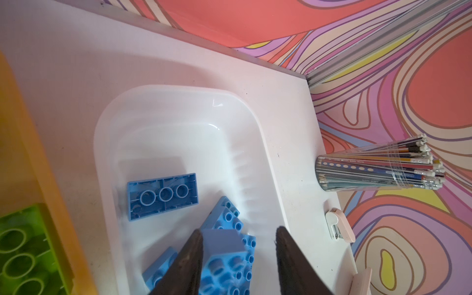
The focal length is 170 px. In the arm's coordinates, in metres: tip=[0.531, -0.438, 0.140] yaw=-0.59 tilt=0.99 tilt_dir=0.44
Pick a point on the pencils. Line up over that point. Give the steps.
Pencils: at (370, 168)
Where the gripper would land: (170, 225)
Gap right in the image ~ 0.326 m
Gap up in the image ~ 0.080 m
Image right, in the arm's axes = (cos(yaw), sin(yaw)) = (cos(-0.59), sin(-0.59)) = (0.831, -0.556)
Image up, in the arm's axes = (-sin(yaw), cos(yaw)) = (0.556, 0.831)
Move = gap right * image right + gap up * image up = 0.326 * (0.831, -0.556) + 0.080 * (0.556, 0.831) = (0.315, -0.115) m
Target = tip + move = (0.531, -0.438) + (0.315, -0.115) = (0.846, -0.553) m
Distance to move = sqrt(0.315**2 + (-0.115)**2) = 0.335 m
Already lined up (within 0.02 m)? 0.335 >= 0.02, so no
